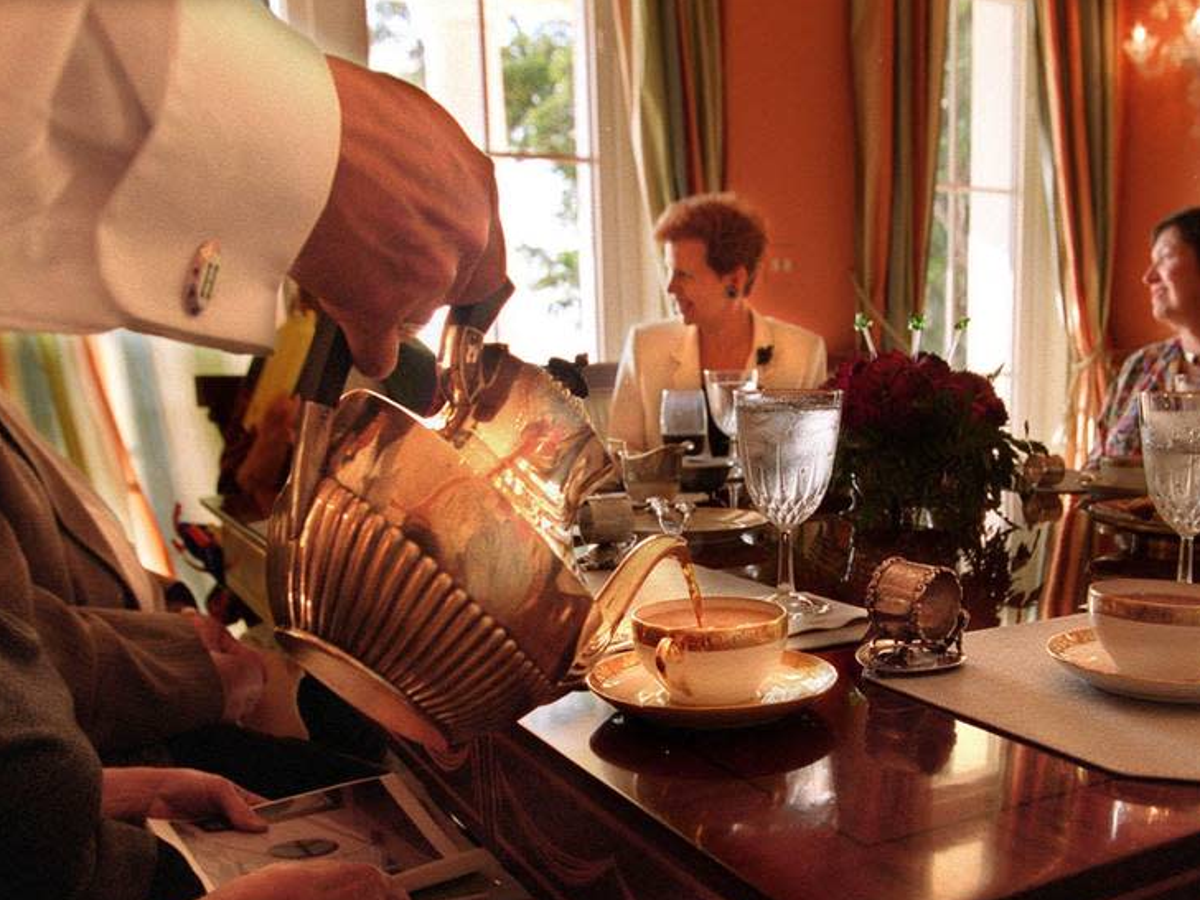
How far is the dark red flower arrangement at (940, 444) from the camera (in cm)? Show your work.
Opposite edges: (839, 444), (1026, 444)
Physical span ≈ 26.0 cm
Span in pixels = 1026 - 839 = 187 px
Focal length ≈ 1160 px
Depth = focal length × physical span / span in pixels = 1160 × 26.0 / 187 = 161.3 cm
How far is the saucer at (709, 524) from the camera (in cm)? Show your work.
Opposite edges: (634, 519), (767, 525)
Physical span ≈ 19.9 cm
Span in pixels = √((767 - 634)² + (525 - 519)²) = 133 px
Depth = focal length × physical span / span in pixels = 1160 × 19.9 / 133 = 173.6 cm
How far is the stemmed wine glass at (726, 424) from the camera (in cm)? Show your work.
Opposite edges: (732, 370), (732, 502)
Physical span ≈ 18.8 cm
Span in pixels = 502 - 370 = 132 px
Depth = focal length × physical span / span in pixels = 1160 × 18.8 / 132 = 165.2 cm
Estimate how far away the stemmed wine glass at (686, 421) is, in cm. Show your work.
Opposite edges: (694, 388), (694, 454)
Physical span ≈ 13.4 cm
Span in pixels = 454 - 388 = 66 px
Depth = focal length × physical span / span in pixels = 1160 × 13.4 / 66 = 235.5 cm
